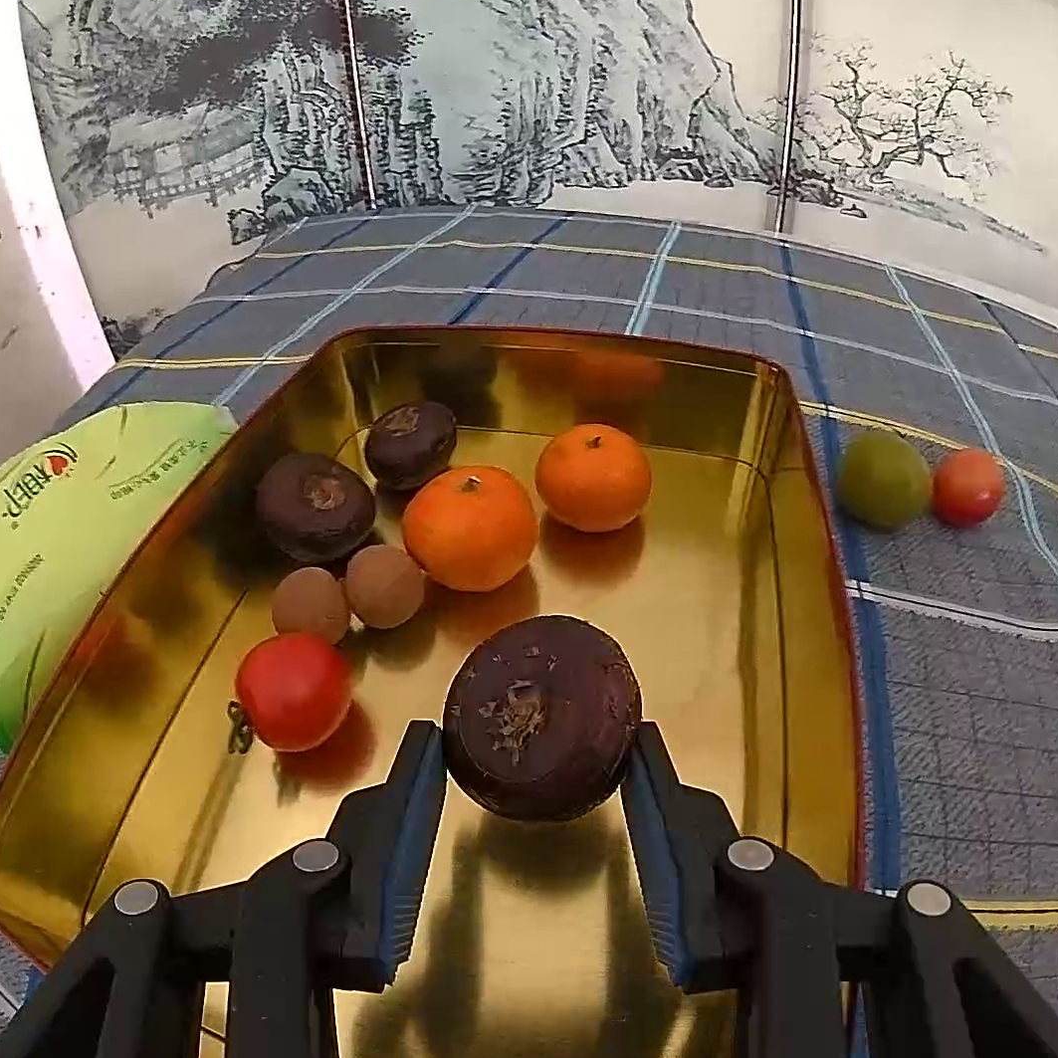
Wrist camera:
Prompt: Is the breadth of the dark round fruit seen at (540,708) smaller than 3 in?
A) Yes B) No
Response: A)

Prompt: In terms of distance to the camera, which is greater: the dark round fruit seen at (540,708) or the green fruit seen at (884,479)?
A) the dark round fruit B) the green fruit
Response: B)

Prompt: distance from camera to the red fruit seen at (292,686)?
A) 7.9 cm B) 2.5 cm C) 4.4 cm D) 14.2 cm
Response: D)

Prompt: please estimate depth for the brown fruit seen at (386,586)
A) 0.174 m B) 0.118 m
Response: A)

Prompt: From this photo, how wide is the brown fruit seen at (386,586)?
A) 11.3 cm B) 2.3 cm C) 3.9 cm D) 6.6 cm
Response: B)

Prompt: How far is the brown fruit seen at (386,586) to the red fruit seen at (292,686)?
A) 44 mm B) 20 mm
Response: A)

